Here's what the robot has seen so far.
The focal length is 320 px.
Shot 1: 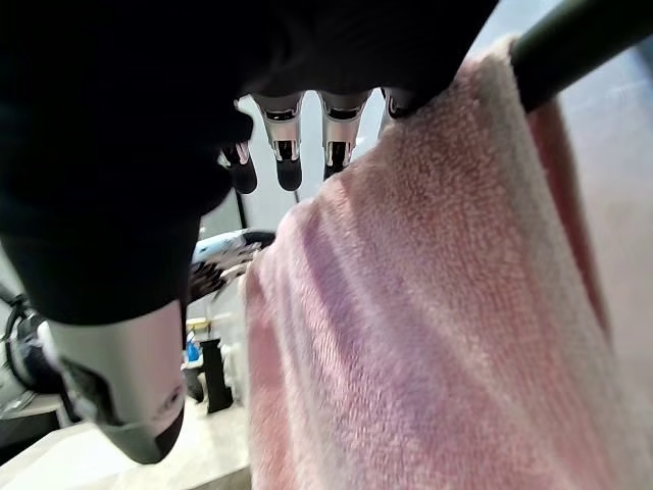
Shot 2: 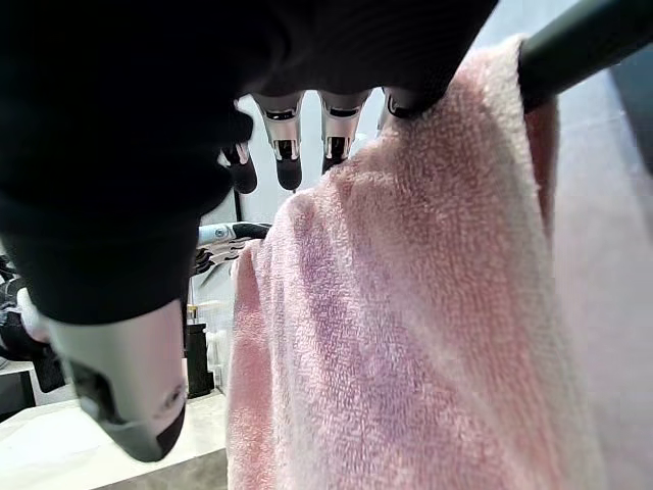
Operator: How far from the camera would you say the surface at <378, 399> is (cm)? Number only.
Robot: 10.5
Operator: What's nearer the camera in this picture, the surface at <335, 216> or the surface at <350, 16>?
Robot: surface at <350, 16>
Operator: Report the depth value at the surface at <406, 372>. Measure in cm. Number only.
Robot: 10.5
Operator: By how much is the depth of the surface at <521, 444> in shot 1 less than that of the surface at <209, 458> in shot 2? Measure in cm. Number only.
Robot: 35.5
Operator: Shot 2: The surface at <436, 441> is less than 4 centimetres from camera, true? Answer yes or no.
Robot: No.
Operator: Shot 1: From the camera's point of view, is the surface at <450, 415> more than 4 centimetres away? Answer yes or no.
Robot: Yes.
